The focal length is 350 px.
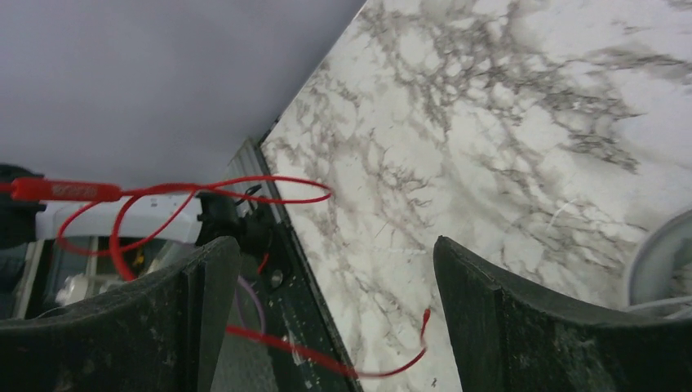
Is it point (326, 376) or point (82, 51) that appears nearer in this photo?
point (326, 376)

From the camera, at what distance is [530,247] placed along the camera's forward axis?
0.357 m

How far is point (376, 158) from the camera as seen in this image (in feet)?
1.767

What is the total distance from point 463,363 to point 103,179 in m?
0.872

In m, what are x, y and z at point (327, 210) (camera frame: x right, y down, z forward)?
(-0.033, 0.020, 0.581)

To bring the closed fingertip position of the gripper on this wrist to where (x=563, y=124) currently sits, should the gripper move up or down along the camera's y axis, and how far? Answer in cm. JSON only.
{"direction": "up", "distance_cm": 9.6}

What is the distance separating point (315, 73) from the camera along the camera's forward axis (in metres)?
0.727

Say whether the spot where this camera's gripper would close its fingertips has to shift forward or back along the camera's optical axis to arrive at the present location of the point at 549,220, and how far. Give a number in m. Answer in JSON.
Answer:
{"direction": "forward", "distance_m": 0.202}

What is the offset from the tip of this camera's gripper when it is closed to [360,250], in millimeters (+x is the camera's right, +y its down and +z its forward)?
(23, 56, 360)

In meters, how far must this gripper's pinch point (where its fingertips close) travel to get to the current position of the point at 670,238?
0.263

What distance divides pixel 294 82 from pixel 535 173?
1.880ft

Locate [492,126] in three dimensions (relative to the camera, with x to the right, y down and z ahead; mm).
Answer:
(173, -86, 423)

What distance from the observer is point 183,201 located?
0.540 m

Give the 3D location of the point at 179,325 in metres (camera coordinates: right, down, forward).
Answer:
(-0.046, 0.035, 0.096)

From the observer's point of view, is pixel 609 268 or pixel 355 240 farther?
pixel 355 240

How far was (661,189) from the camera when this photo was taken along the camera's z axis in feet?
0.982

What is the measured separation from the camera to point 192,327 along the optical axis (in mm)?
104

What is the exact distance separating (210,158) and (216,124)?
0.295ft

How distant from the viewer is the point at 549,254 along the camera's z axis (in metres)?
0.343

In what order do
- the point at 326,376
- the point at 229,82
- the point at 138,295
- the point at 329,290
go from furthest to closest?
the point at 229,82, the point at 329,290, the point at 326,376, the point at 138,295

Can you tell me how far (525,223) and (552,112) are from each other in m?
0.125

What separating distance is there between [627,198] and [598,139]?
65 mm

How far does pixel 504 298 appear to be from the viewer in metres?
0.081

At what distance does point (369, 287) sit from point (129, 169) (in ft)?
2.022

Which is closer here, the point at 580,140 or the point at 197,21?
the point at 580,140

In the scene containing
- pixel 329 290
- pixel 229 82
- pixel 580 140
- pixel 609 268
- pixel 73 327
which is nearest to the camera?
pixel 73 327

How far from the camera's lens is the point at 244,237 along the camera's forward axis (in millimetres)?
601
